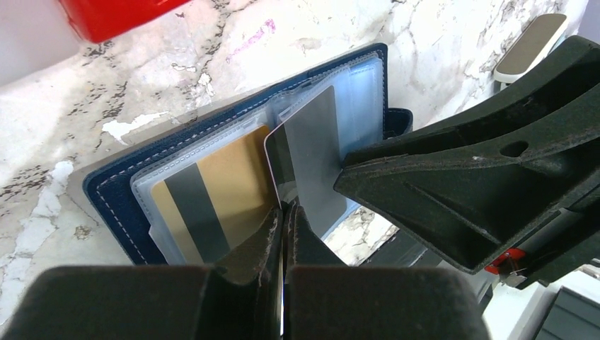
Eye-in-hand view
> I want to know how far the red bin at (113, 14) is from the camera.
0.061m
> the grey credit card at (318, 149) further from lens than the navy card holder at (106, 191)
Answer yes or no.
Yes
> Judging from the image, how far is the navy card holder at (106, 191) from the red bin at (113, 14)?
0.060m
> Do you think the spot at pixel (364, 257) or the gold credit card at (226, 170) is closer to the camera?
The gold credit card at (226, 170)
> What distance separates the spot at pixel (568, 93) from the camera?
0.130m
